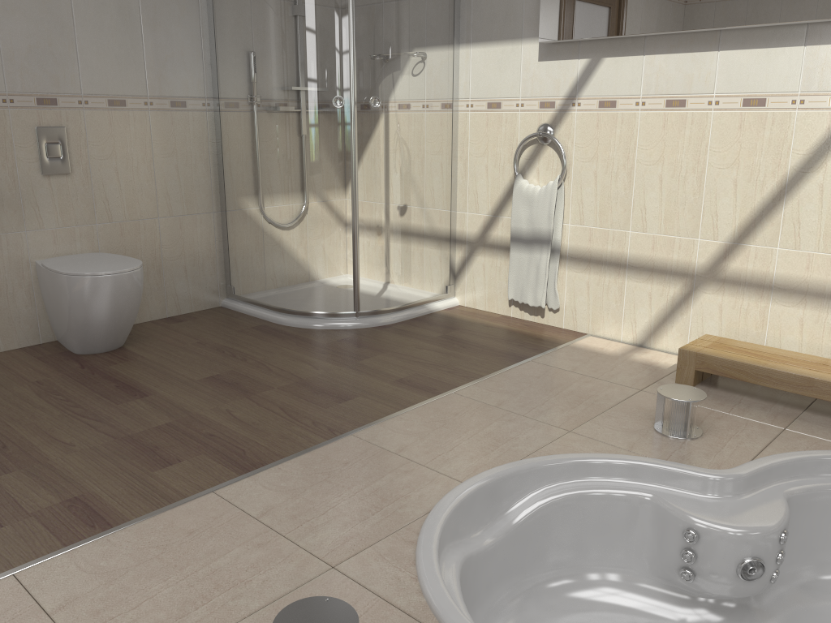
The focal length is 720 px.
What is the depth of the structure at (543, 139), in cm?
334.1
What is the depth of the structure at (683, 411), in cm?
231.7
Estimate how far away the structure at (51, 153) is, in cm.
308.5
